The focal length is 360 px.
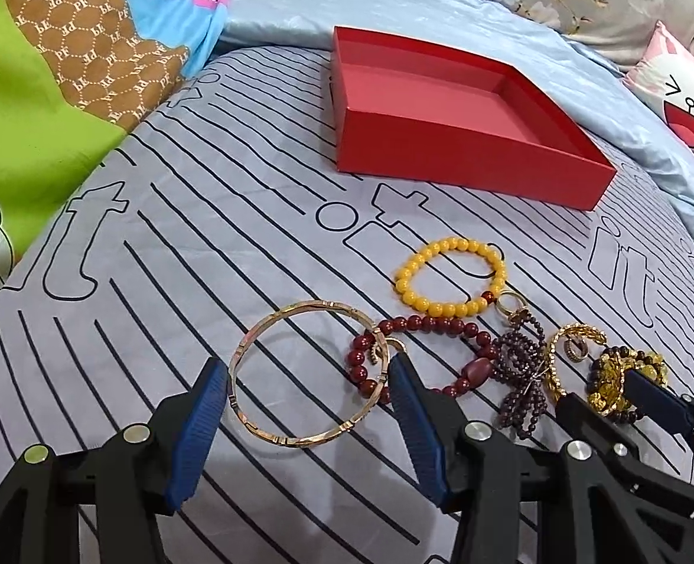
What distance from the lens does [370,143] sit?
0.741ft

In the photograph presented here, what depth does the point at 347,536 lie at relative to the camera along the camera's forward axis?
117 mm

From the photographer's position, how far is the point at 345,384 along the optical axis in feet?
0.52

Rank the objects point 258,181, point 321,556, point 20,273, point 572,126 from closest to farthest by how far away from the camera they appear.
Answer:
1. point 321,556
2. point 20,273
3. point 258,181
4. point 572,126

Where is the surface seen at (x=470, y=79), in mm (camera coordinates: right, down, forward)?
(168, -258, 401)

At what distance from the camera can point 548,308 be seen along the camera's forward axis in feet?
0.67

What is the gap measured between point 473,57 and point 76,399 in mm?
508

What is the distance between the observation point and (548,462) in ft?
0.23

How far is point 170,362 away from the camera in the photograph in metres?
0.15

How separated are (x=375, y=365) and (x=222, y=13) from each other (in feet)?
1.56

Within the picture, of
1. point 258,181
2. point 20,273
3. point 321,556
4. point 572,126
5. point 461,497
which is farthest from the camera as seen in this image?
point 572,126

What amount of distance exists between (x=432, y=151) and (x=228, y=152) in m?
0.14

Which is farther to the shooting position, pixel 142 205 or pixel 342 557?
pixel 142 205

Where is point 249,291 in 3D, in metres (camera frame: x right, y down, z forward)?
(-0.048, 0.005, 0.175)

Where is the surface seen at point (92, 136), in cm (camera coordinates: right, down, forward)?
(-21.1, -12.3, 23.3)

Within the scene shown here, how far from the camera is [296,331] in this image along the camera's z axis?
168 millimetres

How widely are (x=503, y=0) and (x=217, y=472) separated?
54.15 inches

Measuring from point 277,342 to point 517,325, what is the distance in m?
0.13

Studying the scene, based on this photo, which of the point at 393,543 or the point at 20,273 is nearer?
the point at 393,543

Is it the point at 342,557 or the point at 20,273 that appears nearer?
the point at 342,557

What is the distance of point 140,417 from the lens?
12.8cm

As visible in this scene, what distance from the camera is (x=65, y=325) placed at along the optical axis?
0.462 feet

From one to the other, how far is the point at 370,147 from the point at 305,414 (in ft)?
0.56
